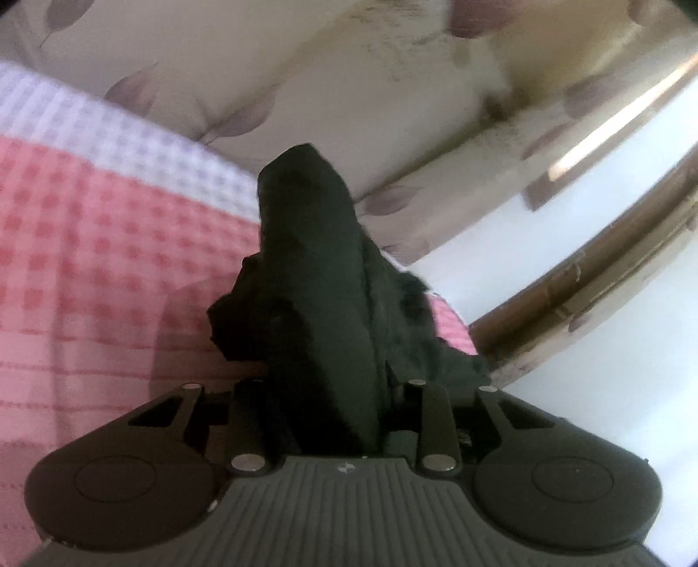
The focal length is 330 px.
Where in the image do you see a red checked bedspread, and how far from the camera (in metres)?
(87, 261), 0.157 metres

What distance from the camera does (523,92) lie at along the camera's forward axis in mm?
364

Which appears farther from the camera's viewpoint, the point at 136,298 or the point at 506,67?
the point at 506,67

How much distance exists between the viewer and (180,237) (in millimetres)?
250

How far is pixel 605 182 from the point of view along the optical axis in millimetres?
639

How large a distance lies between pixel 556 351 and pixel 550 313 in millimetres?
222

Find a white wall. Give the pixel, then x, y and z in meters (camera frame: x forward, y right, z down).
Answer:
[610, 393], at (1.295, 1.500, 0.562)

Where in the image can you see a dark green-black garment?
(314,270)

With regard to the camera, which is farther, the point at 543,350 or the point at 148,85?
the point at 543,350

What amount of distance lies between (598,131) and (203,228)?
2.508 ft

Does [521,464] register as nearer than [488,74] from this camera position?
Yes

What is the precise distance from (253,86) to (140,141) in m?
0.131

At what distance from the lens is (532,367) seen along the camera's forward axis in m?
1.494

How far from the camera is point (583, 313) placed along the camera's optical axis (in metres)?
1.238

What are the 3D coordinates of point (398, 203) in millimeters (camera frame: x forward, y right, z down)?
(474, 81, -136)

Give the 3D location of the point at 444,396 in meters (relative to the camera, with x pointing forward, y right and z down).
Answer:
(0.092, 0.031, 0.032)

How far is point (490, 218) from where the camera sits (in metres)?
0.622

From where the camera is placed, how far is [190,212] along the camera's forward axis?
0.907 ft

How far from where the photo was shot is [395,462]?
6.2 centimetres

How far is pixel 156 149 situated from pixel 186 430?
1.018 ft
